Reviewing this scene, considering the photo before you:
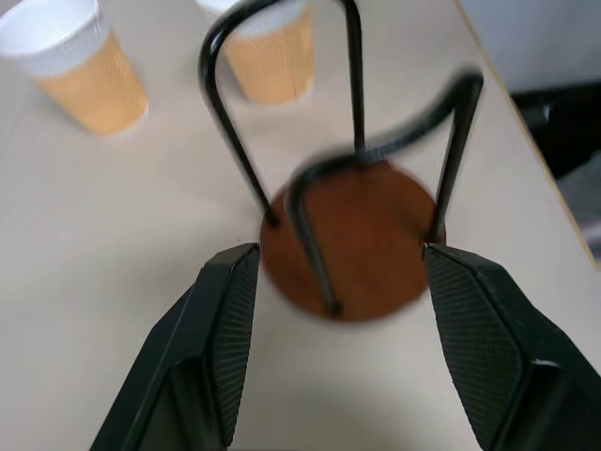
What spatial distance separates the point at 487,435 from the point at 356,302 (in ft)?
0.41

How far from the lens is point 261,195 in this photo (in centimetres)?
21.5

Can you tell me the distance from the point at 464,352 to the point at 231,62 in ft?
0.81

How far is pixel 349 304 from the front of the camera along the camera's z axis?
0.20 m

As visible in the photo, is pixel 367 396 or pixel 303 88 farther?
pixel 303 88

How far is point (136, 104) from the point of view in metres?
0.30

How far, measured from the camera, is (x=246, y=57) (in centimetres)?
24.8

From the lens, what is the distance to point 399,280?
197mm

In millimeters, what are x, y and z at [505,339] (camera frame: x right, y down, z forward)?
(36, 20, 64)

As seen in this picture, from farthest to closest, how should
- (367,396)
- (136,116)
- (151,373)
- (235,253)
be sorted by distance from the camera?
(136,116), (367,396), (235,253), (151,373)

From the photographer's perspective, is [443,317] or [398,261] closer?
[443,317]

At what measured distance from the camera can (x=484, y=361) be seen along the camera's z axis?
71mm

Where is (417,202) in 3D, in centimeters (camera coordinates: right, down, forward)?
(6.8, -1.4, 21.7)

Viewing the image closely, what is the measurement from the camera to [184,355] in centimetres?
6.1

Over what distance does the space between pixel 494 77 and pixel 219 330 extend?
0.929 ft

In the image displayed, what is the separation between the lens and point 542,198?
21.7cm

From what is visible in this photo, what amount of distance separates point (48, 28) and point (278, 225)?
9.24 inches

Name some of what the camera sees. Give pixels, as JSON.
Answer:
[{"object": "wire cup holder", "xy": [351, 235]}]
